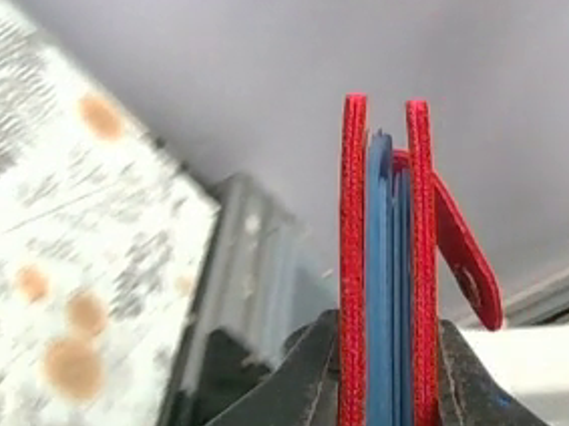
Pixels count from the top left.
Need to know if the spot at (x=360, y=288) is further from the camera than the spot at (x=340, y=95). no
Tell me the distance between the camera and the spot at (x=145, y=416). around 50.1 cm
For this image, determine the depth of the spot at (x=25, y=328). around 46.3 cm
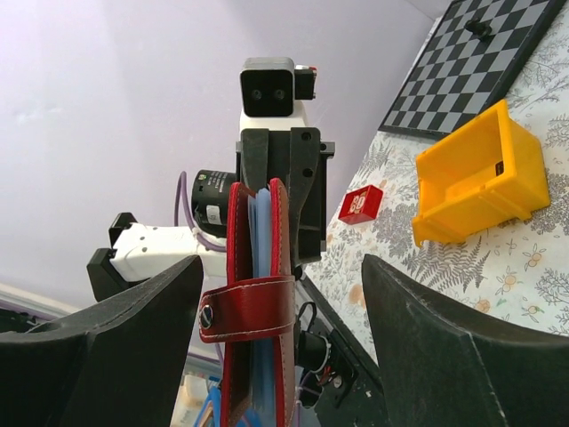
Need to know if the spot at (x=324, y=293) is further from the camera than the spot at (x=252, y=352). yes
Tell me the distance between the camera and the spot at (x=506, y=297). around 38.4 cm
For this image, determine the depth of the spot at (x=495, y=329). around 7.1 cm
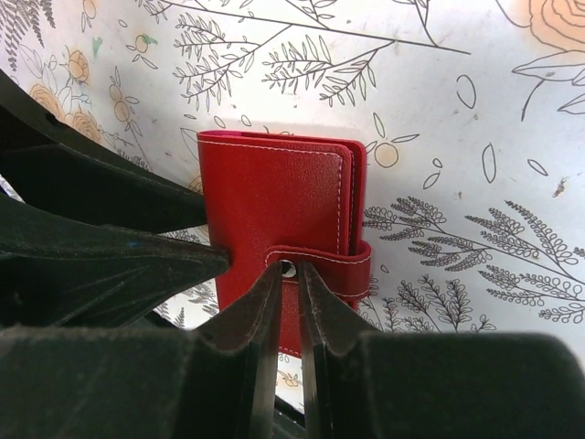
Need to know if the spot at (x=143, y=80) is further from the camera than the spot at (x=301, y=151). yes
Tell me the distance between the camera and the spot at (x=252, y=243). around 16.1 cm
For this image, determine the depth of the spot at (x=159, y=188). around 16.6 cm
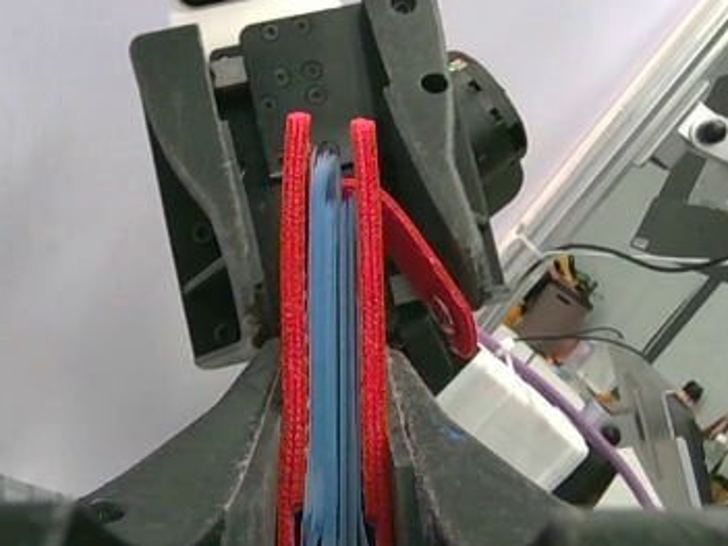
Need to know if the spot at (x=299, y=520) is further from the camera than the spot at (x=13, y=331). no
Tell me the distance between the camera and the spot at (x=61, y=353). around 66.7 cm
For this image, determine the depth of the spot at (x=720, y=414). around 260.8 cm
